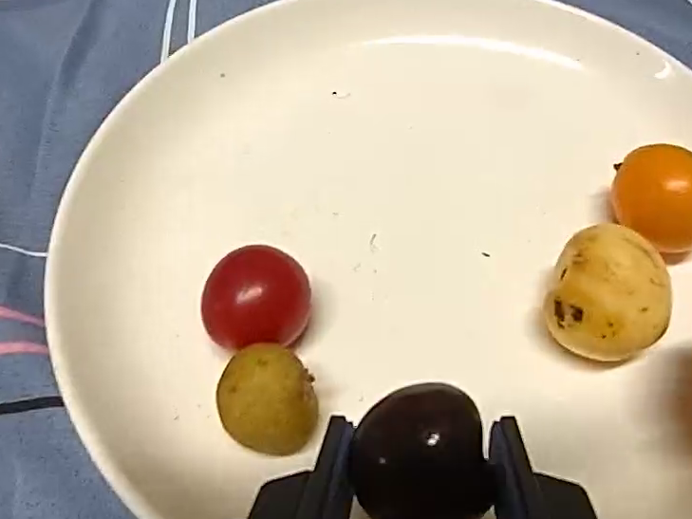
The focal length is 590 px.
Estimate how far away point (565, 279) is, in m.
0.16
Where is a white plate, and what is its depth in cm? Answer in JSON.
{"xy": [420, 108], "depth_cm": 23.1}
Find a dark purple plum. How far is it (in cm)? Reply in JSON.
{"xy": [420, 455], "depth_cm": 10.5}
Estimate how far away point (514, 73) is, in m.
0.24
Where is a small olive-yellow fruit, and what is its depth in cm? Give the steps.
Pixel: (265, 397)
Edge pixels: (215, 400), (318, 400)
Span in the image = 318 − 215 = 103 px
Physical span ≈ 2.6 cm
Distance from the camera = focal length × physical span ÷ span in the image = 590 × 2.6 ÷ 103 = 14.9 cm
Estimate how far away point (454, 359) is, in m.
0.17
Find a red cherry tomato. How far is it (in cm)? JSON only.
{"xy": [254, 296], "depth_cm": 14.9}
